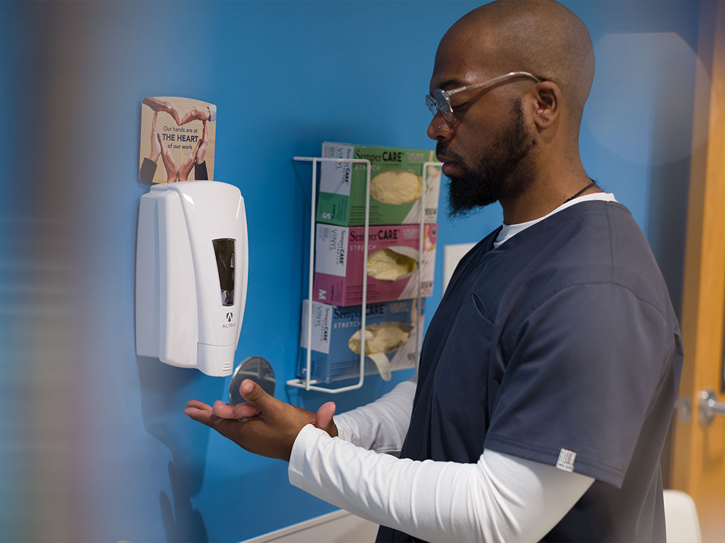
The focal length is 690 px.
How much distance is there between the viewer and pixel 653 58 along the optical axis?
6.22ft

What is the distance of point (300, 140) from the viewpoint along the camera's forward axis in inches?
46.8

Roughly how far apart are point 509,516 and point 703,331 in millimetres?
1317

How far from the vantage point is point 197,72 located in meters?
1.03

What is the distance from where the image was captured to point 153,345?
0.99 meters

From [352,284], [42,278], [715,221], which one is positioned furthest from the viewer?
[715,221]

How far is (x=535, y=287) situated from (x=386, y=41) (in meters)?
0.70

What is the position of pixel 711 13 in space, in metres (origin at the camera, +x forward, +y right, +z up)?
(1.70, 0.87, 0.65)

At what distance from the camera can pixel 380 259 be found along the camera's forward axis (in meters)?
1.26

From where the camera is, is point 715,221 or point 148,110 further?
point 715,221

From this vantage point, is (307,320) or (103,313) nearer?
(103,313)

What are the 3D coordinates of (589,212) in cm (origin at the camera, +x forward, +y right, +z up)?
(86, 29, 7)

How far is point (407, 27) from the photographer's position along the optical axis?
1343 mm

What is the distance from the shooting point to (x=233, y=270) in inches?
39.9

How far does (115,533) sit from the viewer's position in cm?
103

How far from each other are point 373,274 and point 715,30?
3.81 feet

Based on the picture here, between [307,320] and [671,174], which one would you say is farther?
[671,174]

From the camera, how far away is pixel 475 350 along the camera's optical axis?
88 centimetres

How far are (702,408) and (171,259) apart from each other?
1.55 metres

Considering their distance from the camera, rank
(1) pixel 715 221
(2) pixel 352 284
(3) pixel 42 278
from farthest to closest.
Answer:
1. (1) pixel 715 221
2. (2) pixel 352 284
3. (3) pixel 42 278

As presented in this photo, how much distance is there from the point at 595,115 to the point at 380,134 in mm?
754

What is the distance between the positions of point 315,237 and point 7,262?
1.66 feet

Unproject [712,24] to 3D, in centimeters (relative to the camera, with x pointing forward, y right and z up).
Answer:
(171, 88, 62)
